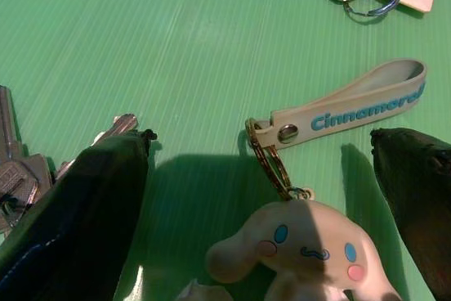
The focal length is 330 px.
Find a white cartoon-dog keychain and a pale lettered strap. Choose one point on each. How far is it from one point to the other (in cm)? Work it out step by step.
White cartoon-dog keychain: at (322, 256), depth ≈ 8.1 cm
Pale lettered strap: at (390, 88), depth ≈ 11.2 cm
Gap across the image ≈ 5.3 cm
Depth gap = 11.2 - 8.1 = 3.1 cm
Distance = √(gap across the image² + depth gap²) = √(5.3² + 3.1²) = 6.1 cm
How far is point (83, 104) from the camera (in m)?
0.11
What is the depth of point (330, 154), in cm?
11.2
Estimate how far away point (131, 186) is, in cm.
8.3
